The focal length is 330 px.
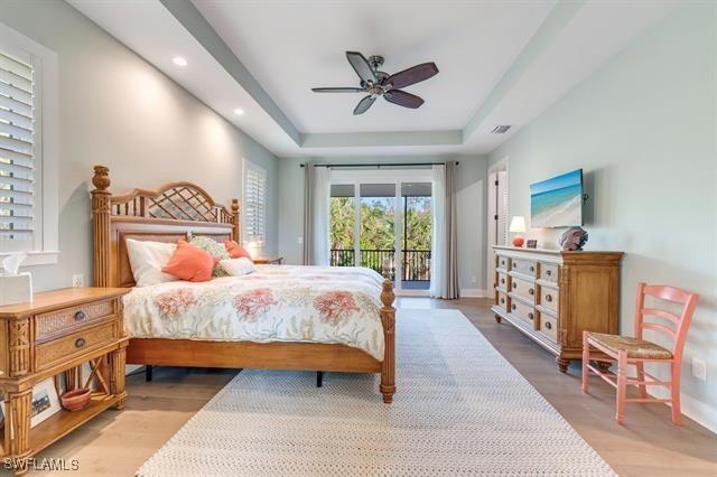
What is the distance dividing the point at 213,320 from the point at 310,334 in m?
0.73

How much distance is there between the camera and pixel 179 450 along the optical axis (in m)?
1.84

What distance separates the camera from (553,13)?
263 centimetres

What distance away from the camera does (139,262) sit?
109 inches

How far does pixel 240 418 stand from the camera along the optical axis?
217 cm

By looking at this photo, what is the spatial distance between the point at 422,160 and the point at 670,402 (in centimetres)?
513

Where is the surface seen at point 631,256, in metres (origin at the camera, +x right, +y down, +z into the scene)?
(2.31, 0.16, 2.77)

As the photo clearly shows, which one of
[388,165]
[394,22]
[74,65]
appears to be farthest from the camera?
[388,165]

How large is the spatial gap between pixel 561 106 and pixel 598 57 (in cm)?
94

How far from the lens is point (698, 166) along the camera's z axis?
2162 mm

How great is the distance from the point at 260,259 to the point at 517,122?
424 cm

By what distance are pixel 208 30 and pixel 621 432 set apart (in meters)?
4.29

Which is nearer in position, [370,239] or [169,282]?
[169,282]

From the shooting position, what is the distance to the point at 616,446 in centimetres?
191

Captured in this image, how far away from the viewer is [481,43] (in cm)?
314

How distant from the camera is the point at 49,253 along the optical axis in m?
2.18

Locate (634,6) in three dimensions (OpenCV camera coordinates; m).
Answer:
(1.90, -1.60, 2.26)

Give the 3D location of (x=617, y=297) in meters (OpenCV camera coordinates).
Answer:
(2.28, 0.52, 2.88)

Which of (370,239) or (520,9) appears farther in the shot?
(370,239)

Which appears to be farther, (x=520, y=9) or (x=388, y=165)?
(x=388, y=165)

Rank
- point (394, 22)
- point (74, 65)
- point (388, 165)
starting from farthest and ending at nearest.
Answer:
point (388, 165) → point (394, 22) → point (74, 65)

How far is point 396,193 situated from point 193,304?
4.82 metres

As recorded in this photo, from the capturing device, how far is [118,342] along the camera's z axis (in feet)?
7.28
